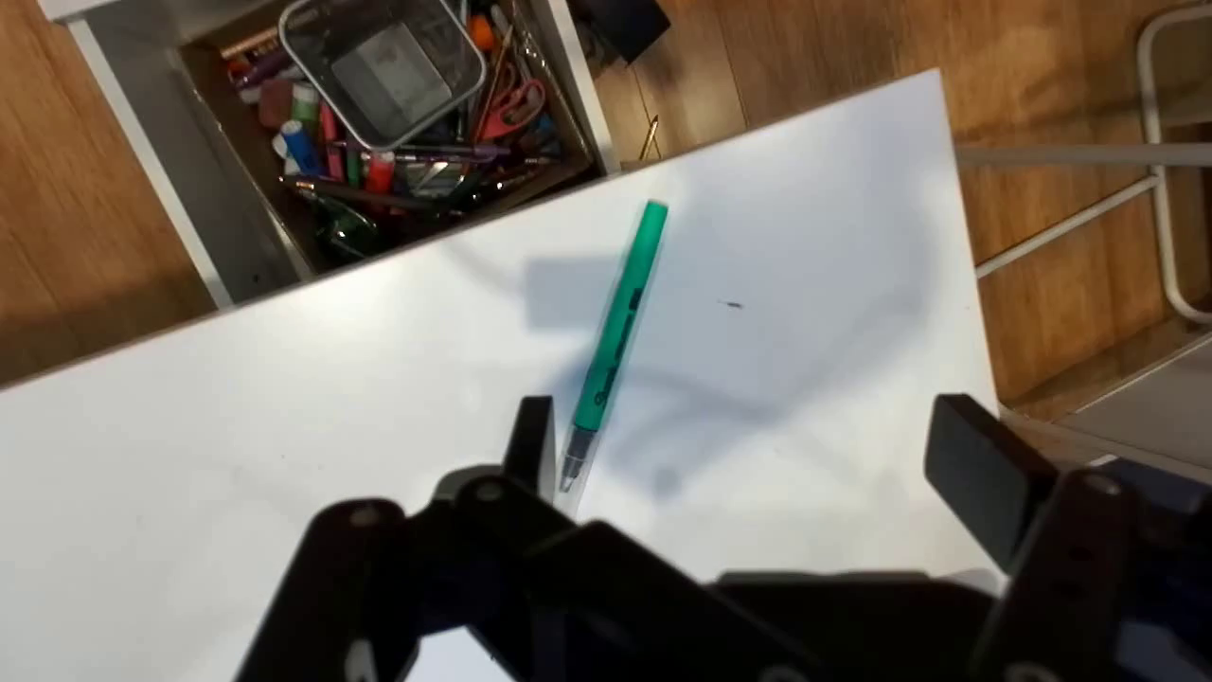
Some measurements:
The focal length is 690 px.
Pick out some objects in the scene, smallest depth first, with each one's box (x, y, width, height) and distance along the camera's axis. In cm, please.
1. green marker pen: [560, 201, 108, 292]; 27.5 cm
2. clear plastic container: [278, 0, 209, 149]; 53.0 cm
3. blue marker: [280, 120, 45, 56]; 53.2 cm
4. white drawer: [40, 0, 579, 307]; 55.7 cm
5. red scissors: [479, 63, 66, 77]; 57.8 cm

